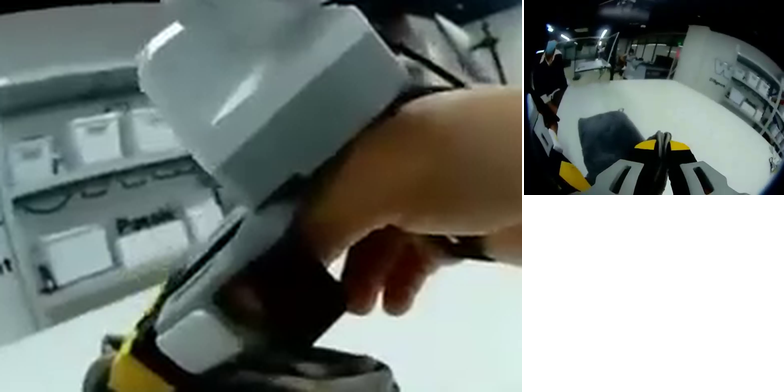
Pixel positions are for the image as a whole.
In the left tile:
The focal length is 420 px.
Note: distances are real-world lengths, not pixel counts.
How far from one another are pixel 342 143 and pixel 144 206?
9.993ft

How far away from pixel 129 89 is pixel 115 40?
0.663 meters

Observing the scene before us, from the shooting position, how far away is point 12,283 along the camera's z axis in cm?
241.0

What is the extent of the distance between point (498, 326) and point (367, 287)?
0.251 metres

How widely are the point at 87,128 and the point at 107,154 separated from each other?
199mm

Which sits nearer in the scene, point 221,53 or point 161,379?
point 221,53

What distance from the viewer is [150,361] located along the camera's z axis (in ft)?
0.514

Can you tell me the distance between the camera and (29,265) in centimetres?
232.9

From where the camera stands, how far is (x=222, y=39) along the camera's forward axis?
0.129m

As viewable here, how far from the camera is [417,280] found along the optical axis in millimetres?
191

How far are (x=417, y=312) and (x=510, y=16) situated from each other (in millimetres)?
5949

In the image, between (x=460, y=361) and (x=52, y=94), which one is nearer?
(x=460, y=361)

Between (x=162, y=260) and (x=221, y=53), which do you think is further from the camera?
(x=162, y=260)

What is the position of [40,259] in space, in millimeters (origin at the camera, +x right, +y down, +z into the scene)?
(-1362, 355, 2328)

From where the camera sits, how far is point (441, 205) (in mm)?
124

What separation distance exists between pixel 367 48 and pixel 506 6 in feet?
20.787

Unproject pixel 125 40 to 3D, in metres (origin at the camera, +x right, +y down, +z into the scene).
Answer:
(-1.189, -1.293, 3.302)

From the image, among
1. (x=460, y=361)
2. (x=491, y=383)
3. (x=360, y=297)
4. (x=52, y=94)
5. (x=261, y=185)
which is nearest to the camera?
(x=261, y=185)

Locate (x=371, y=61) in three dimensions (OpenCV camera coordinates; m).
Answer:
(0.033, -0.043, 0.126)

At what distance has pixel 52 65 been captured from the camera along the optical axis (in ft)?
9.569

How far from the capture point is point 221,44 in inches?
5.10

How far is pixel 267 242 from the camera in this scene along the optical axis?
132mm

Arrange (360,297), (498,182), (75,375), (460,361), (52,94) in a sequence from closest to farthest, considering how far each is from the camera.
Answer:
(498,182)
(360,297)
(460,361)
(75,375)
(52,94)
